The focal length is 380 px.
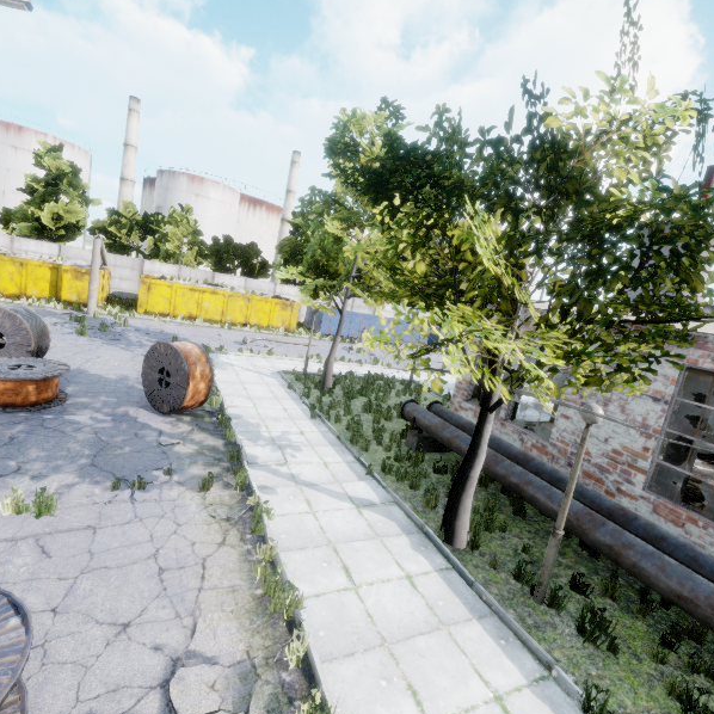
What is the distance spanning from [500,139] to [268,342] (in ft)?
77.0

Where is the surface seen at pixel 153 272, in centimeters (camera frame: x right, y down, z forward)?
(-1781, -740, 3316)

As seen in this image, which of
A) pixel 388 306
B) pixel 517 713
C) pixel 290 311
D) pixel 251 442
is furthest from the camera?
pixel 388 306

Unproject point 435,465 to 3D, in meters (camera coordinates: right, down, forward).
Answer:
(2.14, 2.95, 10.58)

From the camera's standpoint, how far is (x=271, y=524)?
23.6 feet

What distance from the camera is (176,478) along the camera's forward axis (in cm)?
806

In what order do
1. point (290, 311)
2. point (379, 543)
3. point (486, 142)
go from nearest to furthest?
1. point (486, 142)
2. point (379, 543)
3. point (290, 311)

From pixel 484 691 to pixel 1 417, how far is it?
37.1ft

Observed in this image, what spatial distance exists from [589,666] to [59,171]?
4192 centimetres

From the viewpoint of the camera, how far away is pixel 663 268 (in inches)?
286

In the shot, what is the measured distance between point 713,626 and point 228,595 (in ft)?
22.3

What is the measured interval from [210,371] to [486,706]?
9.55 meters

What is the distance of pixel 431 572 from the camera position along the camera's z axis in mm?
6746

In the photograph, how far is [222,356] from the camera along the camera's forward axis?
63.8 ft

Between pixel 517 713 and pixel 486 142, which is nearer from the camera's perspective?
pixel 486 142

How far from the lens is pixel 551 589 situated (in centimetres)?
661

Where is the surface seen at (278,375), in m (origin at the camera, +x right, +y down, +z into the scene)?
(-3.65, 0.84, 17.83)

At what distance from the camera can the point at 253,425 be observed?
11.5 metres

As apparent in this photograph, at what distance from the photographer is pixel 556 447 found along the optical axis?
1128cm

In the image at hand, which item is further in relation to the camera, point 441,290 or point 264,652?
point 441,290

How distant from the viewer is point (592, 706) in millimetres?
4712

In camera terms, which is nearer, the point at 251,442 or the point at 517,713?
the point at 517,713

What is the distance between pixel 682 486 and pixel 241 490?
40.6 feet
